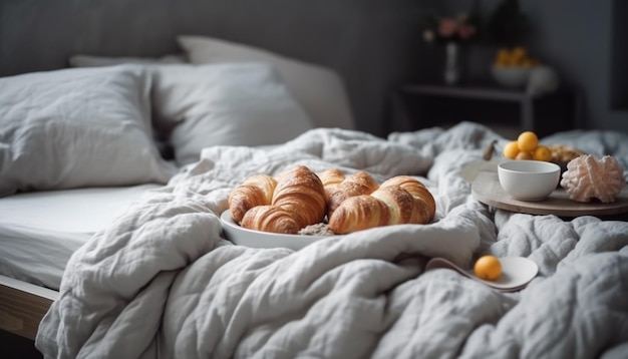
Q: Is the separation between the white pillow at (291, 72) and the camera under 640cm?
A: yes
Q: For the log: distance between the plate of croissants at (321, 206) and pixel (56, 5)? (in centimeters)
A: Roughly 113.9cm in a straight line.
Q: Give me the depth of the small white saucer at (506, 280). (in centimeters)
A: 155.1cm from the camera.
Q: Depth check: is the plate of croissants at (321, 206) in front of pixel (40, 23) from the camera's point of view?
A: yes
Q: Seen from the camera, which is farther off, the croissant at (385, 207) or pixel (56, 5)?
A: It would be pixel (56, 5).
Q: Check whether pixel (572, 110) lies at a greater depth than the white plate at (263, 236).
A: yes
